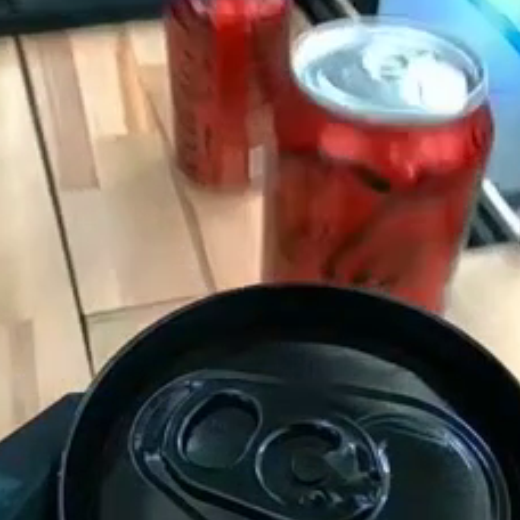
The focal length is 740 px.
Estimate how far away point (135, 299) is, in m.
0.378
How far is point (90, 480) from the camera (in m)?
0.087
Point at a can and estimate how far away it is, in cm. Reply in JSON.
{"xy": [384, 119], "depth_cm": 19.1}
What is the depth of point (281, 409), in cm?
9.2
